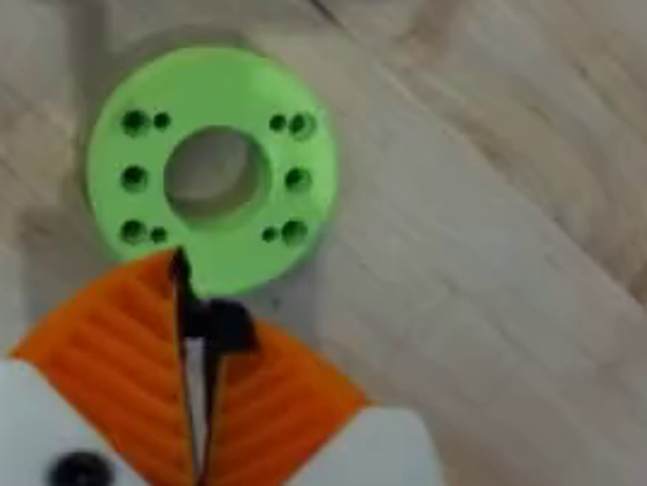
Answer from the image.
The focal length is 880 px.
- The small dark screw @ column 222, row 330 is it farther from camera than the green disc @ column 203, row 167? Return a boolean.
- false
- Between the small dark screw @ column 222, row 330 and the point at column 104, row 162, how far is it (cm)?
- 14.5 cm
- Which one is deeper in the image, the point at column 104, row 162 or the point at column 463, row 364?
- the point at column 463, row 364
- Please tell me the depth of the point at column 489, row 376 as seen from the camera. Give it in cm.
- 37.8 cm
- How far into the scene is the point at column 503, row 340, counting from the camera (cm)?
- 37.4 cm
